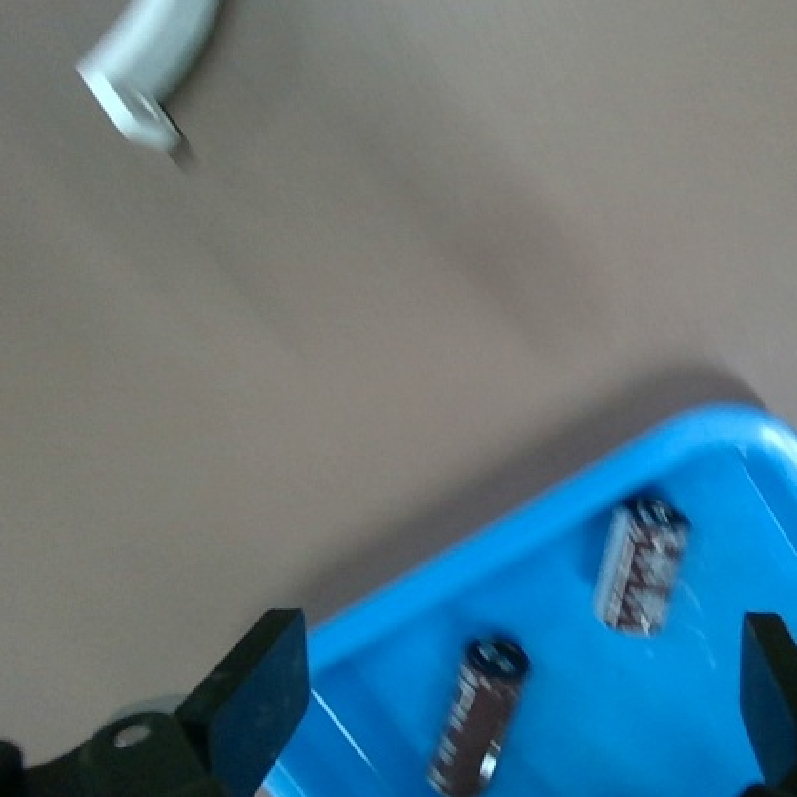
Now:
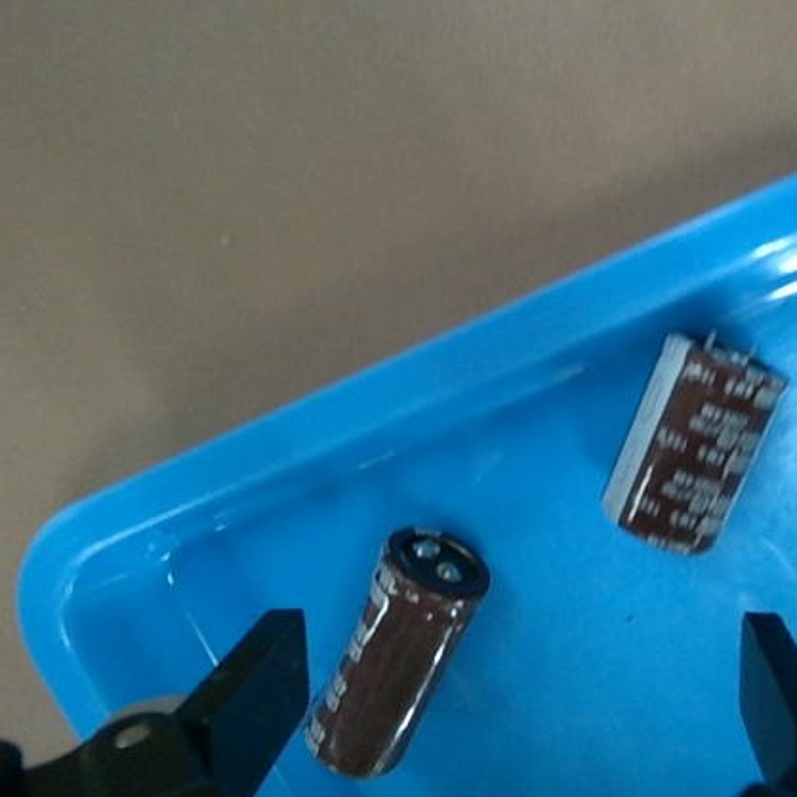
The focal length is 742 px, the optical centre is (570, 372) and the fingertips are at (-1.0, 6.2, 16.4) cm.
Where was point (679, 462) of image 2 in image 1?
[632, 583]
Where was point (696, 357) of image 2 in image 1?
[633, 521]
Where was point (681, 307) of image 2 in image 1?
[623, 493]
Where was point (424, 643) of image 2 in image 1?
[497, 712]
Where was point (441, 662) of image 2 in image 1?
[509, 722]
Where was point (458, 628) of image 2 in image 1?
[516, 699]
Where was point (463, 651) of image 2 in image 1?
[520, 714]
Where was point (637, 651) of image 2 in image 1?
[626, 703]
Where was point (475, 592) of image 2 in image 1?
[523, 674]
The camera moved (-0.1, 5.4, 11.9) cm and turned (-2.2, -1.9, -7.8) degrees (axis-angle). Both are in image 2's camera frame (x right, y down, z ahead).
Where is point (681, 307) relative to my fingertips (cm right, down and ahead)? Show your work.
In image 1: (623, 493)
Lens distortion: small
With the camera's turn undone = (623, 493) rotated by (2.2, 1.9, 7.8) degrees = (632, 472)
Shift in y = 472 - 307 = 165 px
Pixels from centre = 472 - 372 = 100 px
Depth = (focal length * move down - pixels from centre * move ahead) / shift = (742 * 5.4 - 100 * 11.9) / 165 = (4006.8 - 1190) / 165 = 2816.8 / 165 = 17.1 cm
Right of the camera = (x - centre x) * depth / focal length = (681 - 570) * 17.1 / 742 = 2.6 cm
Down from the camera = (y - centre y) * depth / focal length = (307 - 372) * 17.1 / 742 = -1.5 cm
Offset = (right, down, depth) - fingertips = (2.6, -1.5, 17.1) - (-1.0, 6.2, 16.4) = (3.6, -7.7, 0.7) cm
Would the fingertips close on that exact spot? no
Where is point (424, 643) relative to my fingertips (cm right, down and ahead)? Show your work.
In image 1: (497, 712)
Lens distortion: small
With the camera's turn undone = (497, 712) rotated by (2.2, 1.9, 7.8) degrees = (480, 666)
Shift in x = 480 - 424 = 56 px
Pixels from centre = 480 - 570 = -90 px
Depth = (focal length * move right - pixels from centre * move ahead) / shift = (742 * (-0.1) - (-90) * 11.9) / 56 = (-74.2 - (-1071)) / 56 = 996.8 / 56 = 17.8 cm
Right of the camera = (x - centre x) * depth / focal length = (424 - 570) * 17.8 / 742 = -3.5 cm
Down from the camera = (y - centre y) * depth / focal length = (643 - 372) * 17.8 / 742 = 6.5 cm
Offset = (right, down, depth) - fingertips = (-3.5, 6.5, 17.8) - (-1.0, 6.2, 16.4) = (-2.5, 0.3, 1.4) cm
Would the fingertips close on that exact spot? maybe
